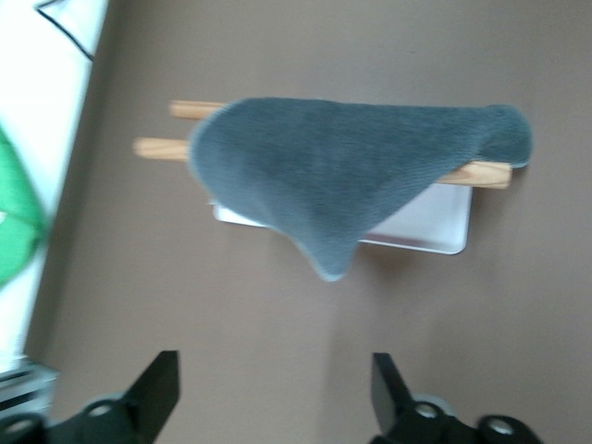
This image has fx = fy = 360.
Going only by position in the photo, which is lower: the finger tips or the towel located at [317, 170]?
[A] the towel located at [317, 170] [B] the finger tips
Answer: B
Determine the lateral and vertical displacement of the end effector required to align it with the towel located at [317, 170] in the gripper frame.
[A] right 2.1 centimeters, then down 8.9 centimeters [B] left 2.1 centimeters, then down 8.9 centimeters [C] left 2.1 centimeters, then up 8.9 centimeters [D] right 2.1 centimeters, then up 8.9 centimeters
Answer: D
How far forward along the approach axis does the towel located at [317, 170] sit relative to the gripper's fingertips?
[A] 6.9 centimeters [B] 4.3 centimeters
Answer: B
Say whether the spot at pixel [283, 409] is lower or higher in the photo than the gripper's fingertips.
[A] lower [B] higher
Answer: A
